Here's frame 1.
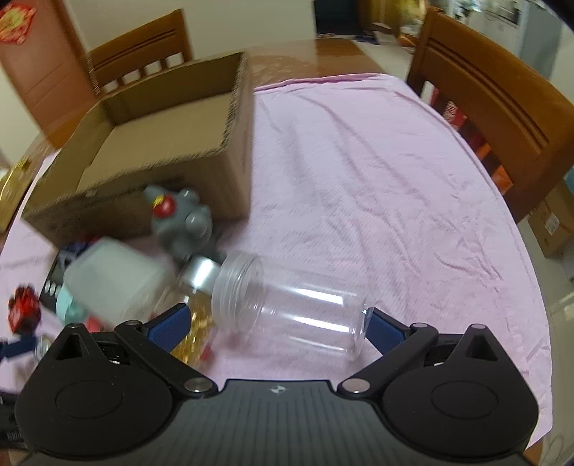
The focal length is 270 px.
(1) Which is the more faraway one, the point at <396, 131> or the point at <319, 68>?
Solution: The point at <319, 68>.
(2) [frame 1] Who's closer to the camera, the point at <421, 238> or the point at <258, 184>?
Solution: The point at <421, 238>.
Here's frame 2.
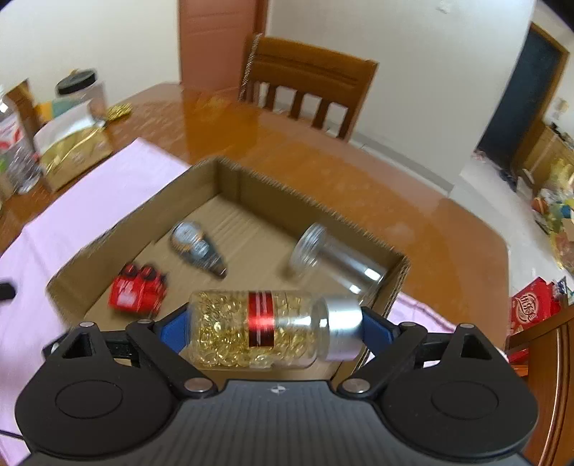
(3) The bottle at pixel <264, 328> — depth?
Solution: 0.114 m.
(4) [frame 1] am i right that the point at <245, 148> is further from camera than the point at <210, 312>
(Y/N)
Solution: Y.
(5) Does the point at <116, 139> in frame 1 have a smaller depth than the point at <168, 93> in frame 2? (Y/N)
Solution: Y.
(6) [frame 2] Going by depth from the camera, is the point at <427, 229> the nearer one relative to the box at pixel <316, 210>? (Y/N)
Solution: N.
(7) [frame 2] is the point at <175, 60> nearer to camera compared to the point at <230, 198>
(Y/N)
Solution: N.
